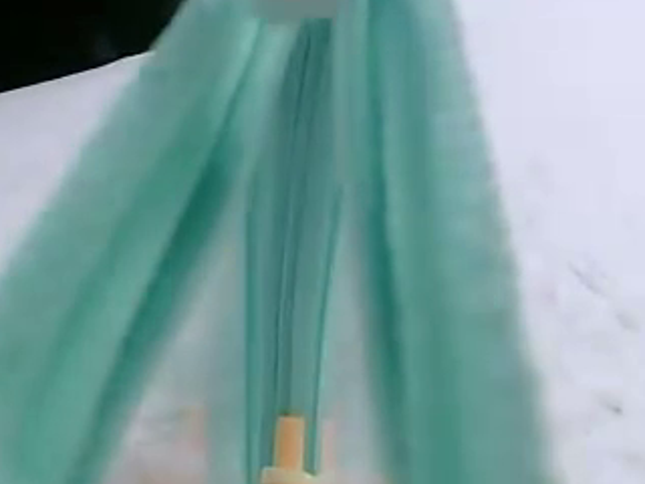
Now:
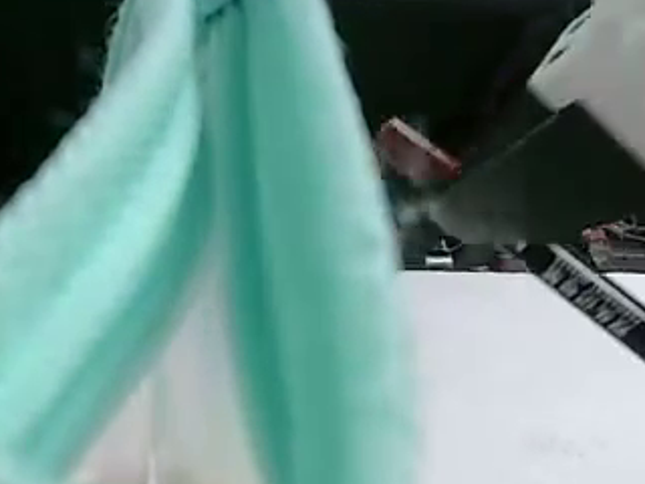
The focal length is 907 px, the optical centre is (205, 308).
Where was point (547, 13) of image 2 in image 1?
out of view
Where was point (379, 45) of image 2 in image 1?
out of view
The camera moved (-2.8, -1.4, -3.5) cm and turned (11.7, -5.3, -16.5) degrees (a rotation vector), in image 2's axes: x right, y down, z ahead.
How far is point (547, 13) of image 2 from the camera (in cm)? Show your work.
Match in image 1: out of view, so can't triangulate
Depth by eye ≈ 54.1 cm
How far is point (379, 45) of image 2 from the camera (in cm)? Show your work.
Match in image 1: out of view, so can't triangulate
Depth by eye ≈ 53.6 cm
